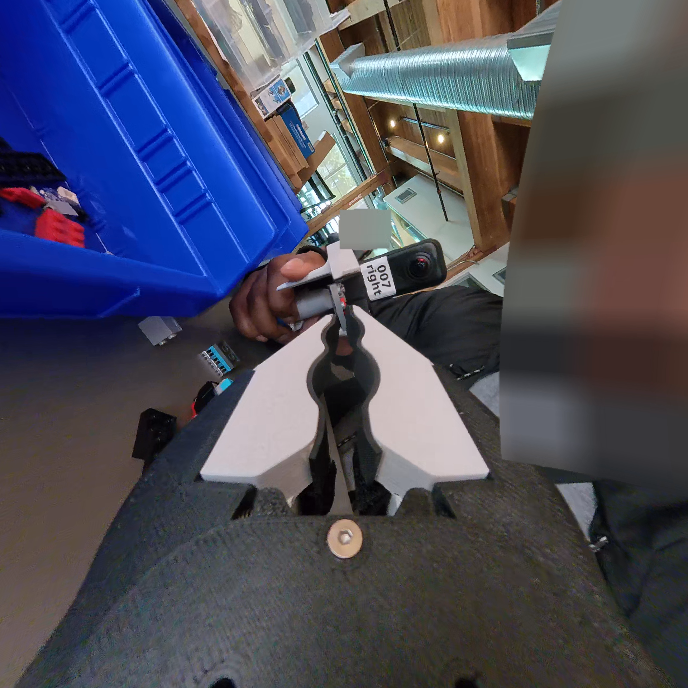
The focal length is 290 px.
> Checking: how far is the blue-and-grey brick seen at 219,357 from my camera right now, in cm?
22.9 cm
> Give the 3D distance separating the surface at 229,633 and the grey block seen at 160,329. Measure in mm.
178 mm
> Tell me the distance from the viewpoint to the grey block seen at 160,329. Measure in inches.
7.1 in
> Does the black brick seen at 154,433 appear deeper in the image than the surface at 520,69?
no
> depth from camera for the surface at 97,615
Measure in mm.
45 mm
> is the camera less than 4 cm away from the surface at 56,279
no
